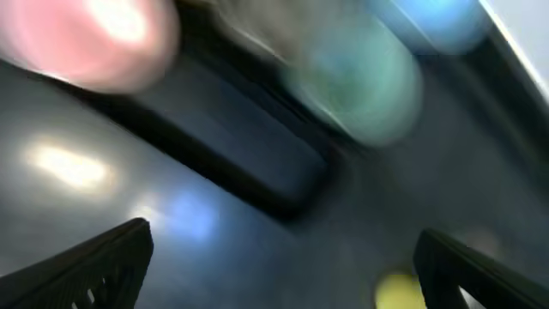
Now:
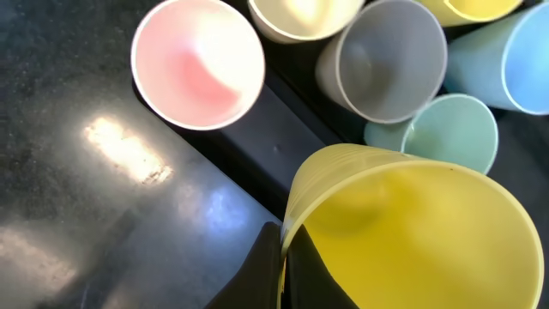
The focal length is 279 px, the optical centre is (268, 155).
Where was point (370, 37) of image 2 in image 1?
out of view
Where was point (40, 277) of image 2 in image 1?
out of view
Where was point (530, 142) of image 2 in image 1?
[444, 73]
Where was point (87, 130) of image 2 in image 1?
out of view
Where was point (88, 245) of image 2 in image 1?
out of view
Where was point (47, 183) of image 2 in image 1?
out of view
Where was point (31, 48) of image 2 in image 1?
out of view
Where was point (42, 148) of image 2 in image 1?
out of view
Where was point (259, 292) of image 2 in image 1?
on the gripper
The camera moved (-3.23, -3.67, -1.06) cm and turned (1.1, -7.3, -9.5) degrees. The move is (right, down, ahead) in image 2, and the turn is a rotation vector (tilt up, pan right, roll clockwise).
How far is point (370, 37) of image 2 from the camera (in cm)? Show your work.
Match in image 1: out of view, so can't triangulate
Estimated depth ≈ 23.0 cm
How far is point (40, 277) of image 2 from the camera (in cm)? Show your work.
Match in image 1: out of view, so can't triangulate
Estimated depth ≈ 25.7 cm
